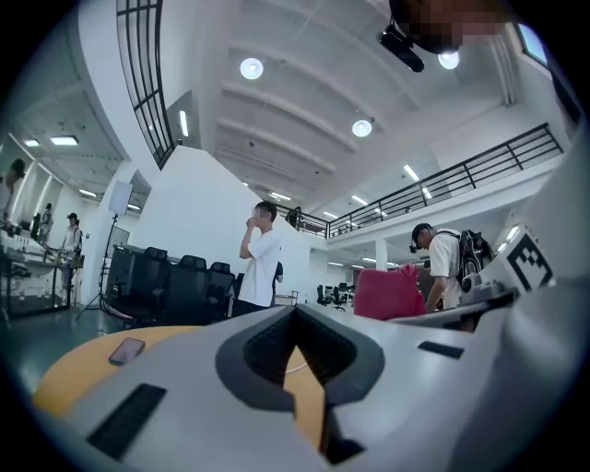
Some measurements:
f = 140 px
Of point [388, 179] and the cloth @ [390, 291], which one is farther from the camera? Answer in a sentence.
I'd go with point [388, 179].
Is point [185, 303] nearer to the camera than point [381, 118], or the other way round? Answer in a sentence.
Point [185, 303] is closer to the camera.
Point [381, 235]: more than 25 ft from the lens or not?
No
Point [236, 210] nearer to the lens than point [343, 207]?
Yes
Is point [174, 151] more than 20 ft from where the picture was taken?
No
Estimate the real-world distance between the cloth @ [390, 291] and point [343, 207]. Report lengths in feet. Tell me briefly.
Roughly 29.3 ft in a straight line.
